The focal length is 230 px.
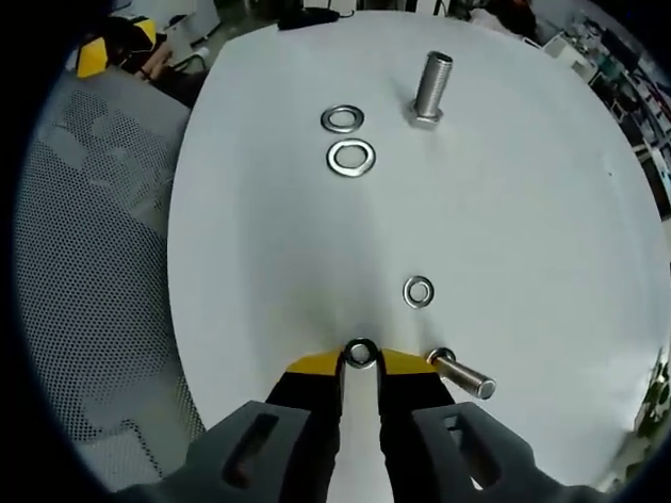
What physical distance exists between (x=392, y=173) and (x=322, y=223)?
62mm

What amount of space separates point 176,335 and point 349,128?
0.217 meters

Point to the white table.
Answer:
(508,190)

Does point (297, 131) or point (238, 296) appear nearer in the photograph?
point (238, 296)

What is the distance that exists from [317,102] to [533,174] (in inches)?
8.58

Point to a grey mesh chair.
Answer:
(83, 264)

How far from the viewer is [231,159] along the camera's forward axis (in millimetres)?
170

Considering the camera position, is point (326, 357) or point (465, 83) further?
point (465, 83)

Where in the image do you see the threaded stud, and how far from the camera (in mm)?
[428,91], 127 mm

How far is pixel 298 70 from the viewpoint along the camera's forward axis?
19.9 cm

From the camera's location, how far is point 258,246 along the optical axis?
14.7cm

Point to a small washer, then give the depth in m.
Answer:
[360, 353], 0.123 m

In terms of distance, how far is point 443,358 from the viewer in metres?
0.103

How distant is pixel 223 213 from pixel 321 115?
11.6 centimetres

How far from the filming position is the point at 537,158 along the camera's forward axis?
148 mm

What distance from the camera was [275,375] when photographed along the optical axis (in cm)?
12.5

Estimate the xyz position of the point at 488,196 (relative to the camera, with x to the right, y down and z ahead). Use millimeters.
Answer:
(117, -43, 141)

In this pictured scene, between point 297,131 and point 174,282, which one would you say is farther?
point 297,131

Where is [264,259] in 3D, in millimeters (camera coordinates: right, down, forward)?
(-47, 5, 144)

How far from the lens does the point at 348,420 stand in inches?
4.47

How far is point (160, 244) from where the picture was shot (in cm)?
16.9

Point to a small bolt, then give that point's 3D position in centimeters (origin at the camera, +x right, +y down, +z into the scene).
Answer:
[459, 373], at (5.4, 5.5, 7.8)
